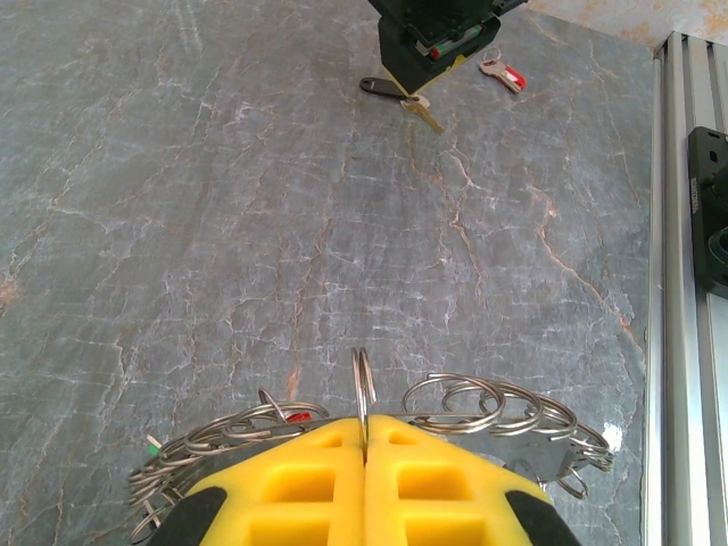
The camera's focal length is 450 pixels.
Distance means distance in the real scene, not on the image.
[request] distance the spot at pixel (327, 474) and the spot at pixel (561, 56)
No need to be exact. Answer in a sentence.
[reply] The distance separating the spot at pixel (327, 474) and the spot at pixel (561, 56) is roughly 54 cm.
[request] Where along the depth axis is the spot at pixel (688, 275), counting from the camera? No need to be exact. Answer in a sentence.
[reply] Along the camera's viewing axis, the spot at pixel (688, 275) is 32 cm out.
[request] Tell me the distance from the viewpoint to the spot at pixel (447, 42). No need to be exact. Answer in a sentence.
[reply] Seen from the camera, the spot at pixel (447, 42) lies at a depth of 29 cm.
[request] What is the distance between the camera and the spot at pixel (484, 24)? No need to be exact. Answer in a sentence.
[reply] From the lens, the spot at pixel (484, 24) is about 31 cm away.
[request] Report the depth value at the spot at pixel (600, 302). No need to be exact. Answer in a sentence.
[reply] The camera sees the spot at pixel (600, 302) at a depth of 30 cm.
